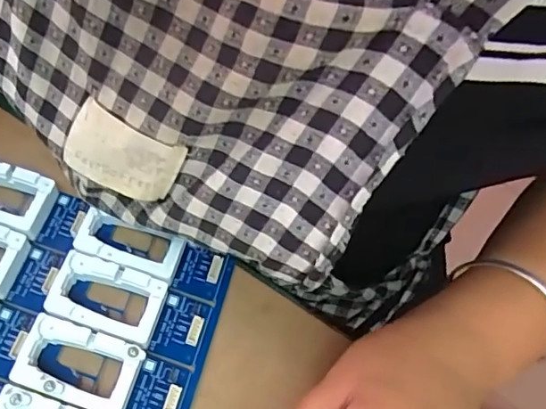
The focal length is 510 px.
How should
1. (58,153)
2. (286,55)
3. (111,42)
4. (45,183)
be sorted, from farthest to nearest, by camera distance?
(45,183)
(58,153)
(111,42)
(286,55)

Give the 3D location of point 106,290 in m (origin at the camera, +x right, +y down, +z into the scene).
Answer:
(-0.100, 0.052, 0.290)

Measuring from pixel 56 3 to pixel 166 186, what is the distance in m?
0.100

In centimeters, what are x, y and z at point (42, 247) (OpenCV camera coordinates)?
(-14.3, 2.6, 29.4)

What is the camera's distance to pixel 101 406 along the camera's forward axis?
0.809ft

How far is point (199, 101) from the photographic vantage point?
8.69 inches

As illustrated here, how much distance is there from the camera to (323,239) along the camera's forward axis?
0.226 metres

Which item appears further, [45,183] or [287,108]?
[45,183]

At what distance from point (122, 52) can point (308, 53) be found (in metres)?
0.085

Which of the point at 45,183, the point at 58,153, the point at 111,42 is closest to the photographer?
the point at 111,42

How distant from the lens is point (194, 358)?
28.3 centimetres

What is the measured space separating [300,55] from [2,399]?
0.716ft

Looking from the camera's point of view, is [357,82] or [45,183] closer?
[357,82]

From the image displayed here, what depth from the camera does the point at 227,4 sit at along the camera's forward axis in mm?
212

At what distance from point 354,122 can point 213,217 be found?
77 millimetres

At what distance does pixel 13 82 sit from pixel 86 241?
9.7 centimetres

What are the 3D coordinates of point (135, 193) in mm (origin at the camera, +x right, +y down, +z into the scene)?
(-71, -6, 253)

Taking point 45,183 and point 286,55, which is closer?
point 286,55

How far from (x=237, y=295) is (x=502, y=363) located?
0.140 m

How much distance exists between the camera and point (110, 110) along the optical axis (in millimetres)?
234

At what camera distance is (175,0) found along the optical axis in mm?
219

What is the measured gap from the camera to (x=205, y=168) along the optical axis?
0.248 metres

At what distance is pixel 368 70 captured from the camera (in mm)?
207
